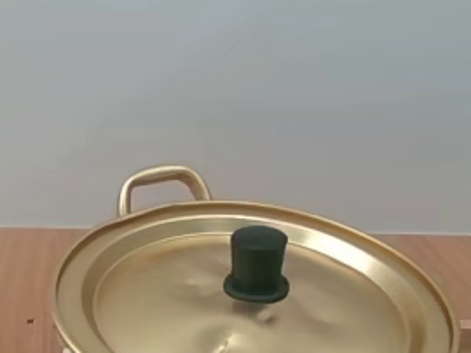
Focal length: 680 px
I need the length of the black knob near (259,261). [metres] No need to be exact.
0.03 m.
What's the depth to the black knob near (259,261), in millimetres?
273 mm.
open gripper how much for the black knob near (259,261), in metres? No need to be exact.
0.02 m.
